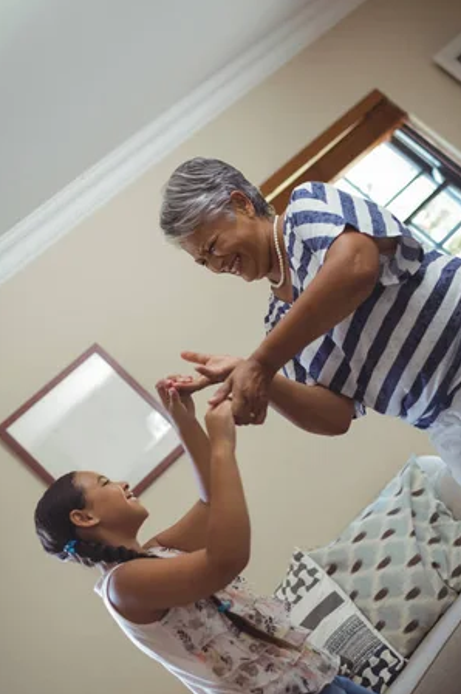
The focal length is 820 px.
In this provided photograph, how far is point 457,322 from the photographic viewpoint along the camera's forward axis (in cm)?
143

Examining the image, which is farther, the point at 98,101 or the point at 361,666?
the point at 98,101

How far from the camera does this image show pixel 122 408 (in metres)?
2.72

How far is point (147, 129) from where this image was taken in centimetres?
290

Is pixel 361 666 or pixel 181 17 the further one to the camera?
pixel 181 17

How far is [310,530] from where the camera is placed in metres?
2.73

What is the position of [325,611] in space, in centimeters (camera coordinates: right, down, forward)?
(27, 76, 231)

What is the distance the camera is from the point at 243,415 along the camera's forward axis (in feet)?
4.43

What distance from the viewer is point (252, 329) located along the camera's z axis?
2.91 m

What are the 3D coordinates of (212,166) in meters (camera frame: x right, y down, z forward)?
(-0.03, -0.33, 1.52)

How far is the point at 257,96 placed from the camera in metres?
3.17

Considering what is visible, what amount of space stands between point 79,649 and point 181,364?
0.98 m

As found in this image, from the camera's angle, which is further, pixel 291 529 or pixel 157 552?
pixel 291 529

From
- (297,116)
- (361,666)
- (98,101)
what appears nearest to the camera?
(361,666)

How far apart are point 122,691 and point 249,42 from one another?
231cm

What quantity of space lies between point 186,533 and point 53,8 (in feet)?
4.61

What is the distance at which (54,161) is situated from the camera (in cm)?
260

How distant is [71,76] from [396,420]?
5.08 feet

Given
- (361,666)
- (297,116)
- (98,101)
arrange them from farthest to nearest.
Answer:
(297,116) > (98,101) > (361,666)

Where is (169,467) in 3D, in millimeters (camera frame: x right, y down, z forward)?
(-203, 399, 2709)

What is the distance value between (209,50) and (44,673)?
2129 mm

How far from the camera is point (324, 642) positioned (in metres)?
2.25

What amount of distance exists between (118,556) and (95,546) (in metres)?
0.05
